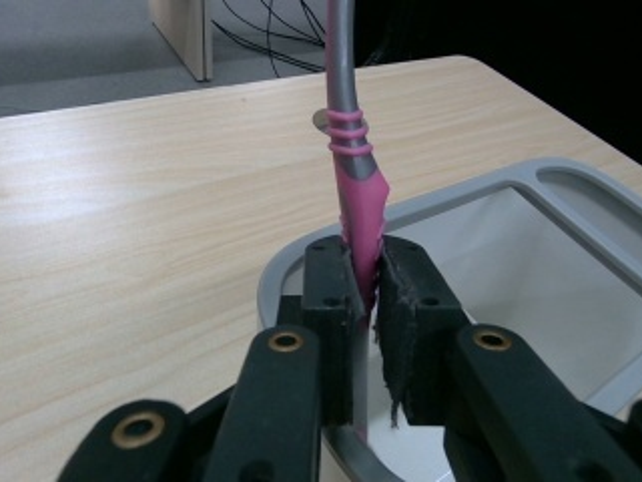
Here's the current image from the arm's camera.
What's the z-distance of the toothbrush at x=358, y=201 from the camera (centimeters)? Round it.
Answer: Roughly 9 centimeters.
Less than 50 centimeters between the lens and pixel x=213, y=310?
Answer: Yes.
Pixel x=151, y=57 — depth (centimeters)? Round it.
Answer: Roughly 175 centimeters.
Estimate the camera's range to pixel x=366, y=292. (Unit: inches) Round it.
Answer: Roughly 4 inches.
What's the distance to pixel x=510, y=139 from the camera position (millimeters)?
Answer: Roughly 411 millimeters.
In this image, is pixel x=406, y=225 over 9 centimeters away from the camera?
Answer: Yes.
